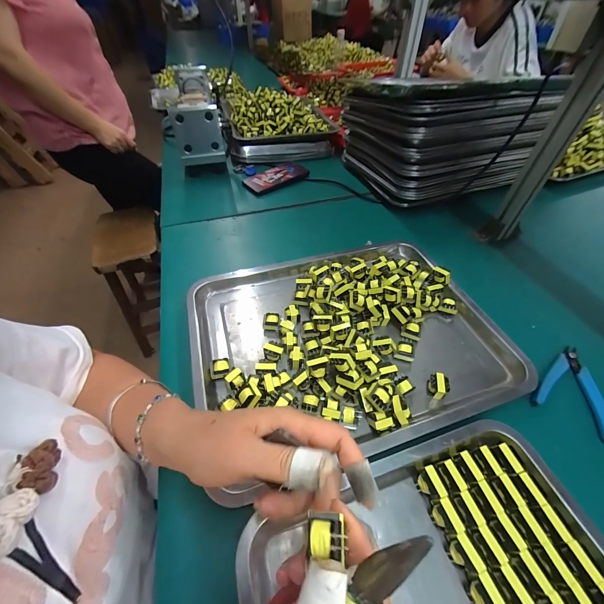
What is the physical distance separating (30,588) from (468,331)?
46.9cm

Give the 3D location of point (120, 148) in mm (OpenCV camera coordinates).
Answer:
(-592, -501, 882)

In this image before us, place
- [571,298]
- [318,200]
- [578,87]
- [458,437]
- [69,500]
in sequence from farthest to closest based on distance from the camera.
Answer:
[318,200] → [571,298] → [578,87] → [458,437] → [69,500]

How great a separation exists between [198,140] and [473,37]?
4.169 ft

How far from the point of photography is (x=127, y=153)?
89.4cm

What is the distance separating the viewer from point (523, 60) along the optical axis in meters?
1.002

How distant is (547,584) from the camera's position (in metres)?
0.217

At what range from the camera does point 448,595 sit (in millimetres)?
227

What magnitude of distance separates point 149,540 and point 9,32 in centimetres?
110.0

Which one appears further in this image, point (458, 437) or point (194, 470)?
point (458, 437)

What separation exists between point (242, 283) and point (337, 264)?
0.510 feet

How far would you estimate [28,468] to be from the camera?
0.156 metres

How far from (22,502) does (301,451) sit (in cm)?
14.9

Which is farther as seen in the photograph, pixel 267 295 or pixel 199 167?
pixel 199 167

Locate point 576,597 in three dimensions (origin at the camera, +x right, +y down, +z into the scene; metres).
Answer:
(0.202, 0.218, 0.213)

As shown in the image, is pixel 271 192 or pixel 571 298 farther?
pixel 271 192

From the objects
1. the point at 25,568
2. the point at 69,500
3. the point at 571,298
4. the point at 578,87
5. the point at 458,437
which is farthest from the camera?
the point at 571,298

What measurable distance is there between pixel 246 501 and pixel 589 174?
3.152 ft

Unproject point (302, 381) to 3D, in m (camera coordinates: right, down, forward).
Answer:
(0.000, 0.090, 0.319)

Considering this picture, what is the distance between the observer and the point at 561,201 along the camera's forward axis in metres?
0.632

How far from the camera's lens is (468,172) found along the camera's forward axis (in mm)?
529

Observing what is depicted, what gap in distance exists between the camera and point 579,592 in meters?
0.213

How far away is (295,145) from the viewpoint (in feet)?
2.434
